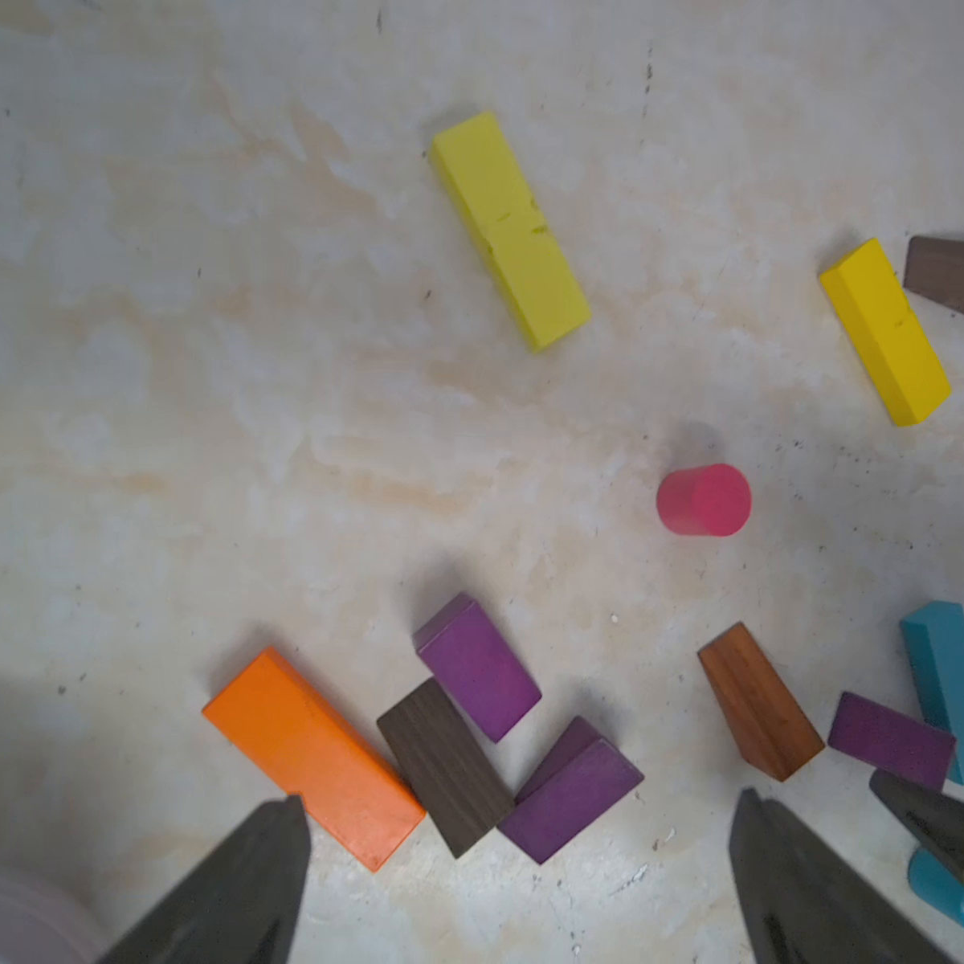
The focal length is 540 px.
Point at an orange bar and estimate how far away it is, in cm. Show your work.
Location: (269, 711)
Edge pixels: (235, 678), (402, 842)
Apparent size = sqrt((402 - 235)**2 + (842 - 678)**2) = 234 px
Physical size ~ 8.9 cm
Distance from the camera = focal length * physical size / apparent size = 540 * 8.9 / 234 = 20.5 cm
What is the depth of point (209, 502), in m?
0.21
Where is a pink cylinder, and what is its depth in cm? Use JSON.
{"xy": [703, 496], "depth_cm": 23.2}
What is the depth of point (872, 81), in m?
0.30
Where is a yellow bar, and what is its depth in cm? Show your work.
Location: (472, 155)
Edge pixels: (477, 248), (542, 214)
Apparent size = sqrt((542 - 477)**2 + (248 - 214)**2) = 73 px
Physical size ~ 3.1 cm
Distance from the camera = focal length * physical size / apparent size = 540 * 3.1 / 73 = 22.9 cm
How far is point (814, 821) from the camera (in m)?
0.28
